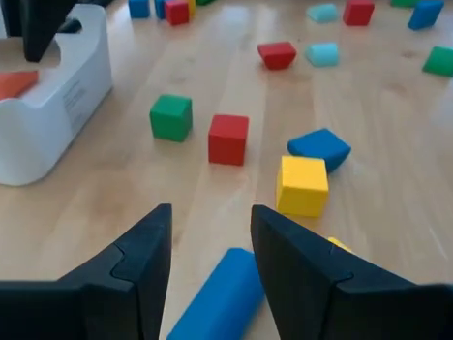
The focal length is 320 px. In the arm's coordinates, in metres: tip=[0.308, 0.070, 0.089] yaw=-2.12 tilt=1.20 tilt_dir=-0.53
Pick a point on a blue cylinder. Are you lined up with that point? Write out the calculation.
Blue cylinder: at (220, 292)
Spot straight below the gripper: (212, 308)
Gap right in the picture ≈ 0.005 m
Gap up in the picture ≈ 0.009 m
Picture right, in the arm's axes = (cos(yaw), sin(yaw)) = (cos(-2.12), sin(-2.12)) = (-0.522, -0.853)
Picture up, in the arm's axes = (-sin(yaw), cos(yaw)) = (0.853, -0.522)
Move = gap right · picture right + gap up · picture up = 0.005 · (-0.522, -0.853) + 0.009 · (0.853, -0.522) = (0.005, -0.009) m
New position = tip + move = (0.308, 0.070) + (0.005, -0.009) = (0.313, 0.061) m
Distance to move = √(0.005² + (-0.009)²) = 0.010 m
Lined up (within 0.02 m)? 0.010 < 0.02, so yes
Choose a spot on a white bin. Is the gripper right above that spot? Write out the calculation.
White bin: at (70, 92)
Spot straight below the gripper: (212, 308)
Gap right in the picture ≈ -0.112 m
Gap up in the picture ≈ 0.183 m
Picture right, in the arm's axes = (cos(yaw), sin(yaw)) = (cos(-2.12), sin(-2.12)) = (-0.522, -0.853)
Picture up, in the arm's axes = (-sin(yaw), cos(yaw)) = (0.853, -0.522)
Move = gap right · picture right + gap up · picture up = -0.112 · (-0.522, -0.853) + 0.183 · (0.853, -0.522) = (0.215, 0.000) m
New position = tip + move = (0.308, 0.070) + (0.215, 0.000) = (0.523, 0.070) m
Distance to move = √(0.215² + 0.000²) = 0.215 m
Lined up (within 0.02 m)? 0.215 ≥ 0.02, so no
